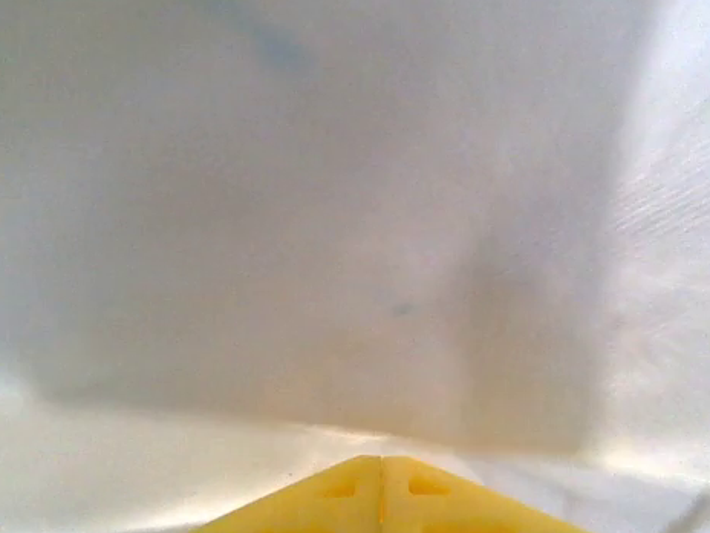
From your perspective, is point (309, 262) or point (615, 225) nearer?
point (309, 262)

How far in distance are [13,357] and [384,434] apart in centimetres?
7.2

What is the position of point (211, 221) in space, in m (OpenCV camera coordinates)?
(-0.028, -0.009, 0.117)

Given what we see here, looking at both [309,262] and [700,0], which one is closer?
[309,262]

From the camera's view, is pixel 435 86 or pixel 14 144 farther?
pixel 435 86

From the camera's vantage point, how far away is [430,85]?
0.426ft

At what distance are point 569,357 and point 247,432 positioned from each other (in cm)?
7.5

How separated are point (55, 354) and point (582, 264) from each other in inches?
4.45

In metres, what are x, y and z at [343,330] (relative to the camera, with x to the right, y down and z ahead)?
(-0.002, 0.013, 0.124)

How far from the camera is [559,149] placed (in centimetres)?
13.9

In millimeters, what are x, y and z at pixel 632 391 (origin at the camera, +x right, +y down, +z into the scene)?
(68, 30, 144)

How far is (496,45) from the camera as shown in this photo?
13.4 cm

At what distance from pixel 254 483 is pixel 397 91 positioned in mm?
85

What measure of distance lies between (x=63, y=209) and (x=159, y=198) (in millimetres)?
17

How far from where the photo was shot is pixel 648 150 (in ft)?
0.479

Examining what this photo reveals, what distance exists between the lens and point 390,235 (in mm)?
127

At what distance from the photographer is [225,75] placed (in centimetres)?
11.8

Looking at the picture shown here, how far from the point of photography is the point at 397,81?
12.8 centimetres

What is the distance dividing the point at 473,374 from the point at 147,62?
9.2 centimetres

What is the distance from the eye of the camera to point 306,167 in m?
0.122

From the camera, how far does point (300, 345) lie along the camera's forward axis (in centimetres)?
12.1
